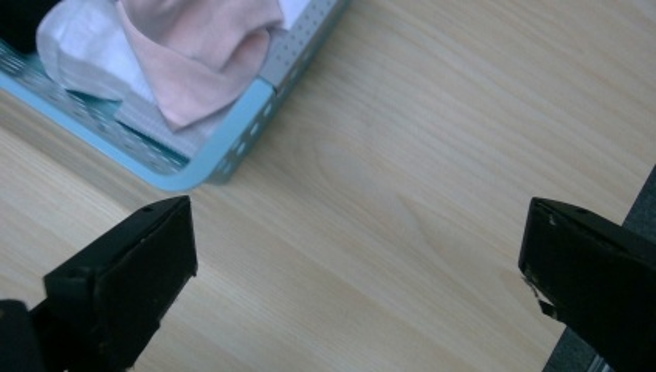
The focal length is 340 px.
<question>So how far away from us is pixel column 56, row 75 in this picture? Reply in plain English.</question>
<answer>Around 217mm.</answer>
<question>Say which is nearer to the lens: the basket near column 225, row 155 or the pink cloth near column 203, row 53. Reply in plain English.</question>
<answer>The basket, I think.</answer>
<question>How far from pixel column 143, row 189 is the basket near column 225, row 155? Reply in plain English.</question>
<answer>I'd say 112mm.</answer>
<question>What's the distance from my viewpoint to pixel column 274, row 171? Reply in plain English.</question>
<answer>Approximately 233mm.</answer>
<question>camera to pixel column 458, row 228 distance pls
Reply in plain English.</question>
<answer>Depth: 234mm.</answer>
<question>Quick one: depth of pixel column 441, row 344? Reply in plain English.</question>
<answer>It's roughly 226mm from the lens.</answer>
<question>What distance is pixel column 143, row 189 from the camera at? Reply in plain English.</question>
<answer>229mm from the camera.</answer>
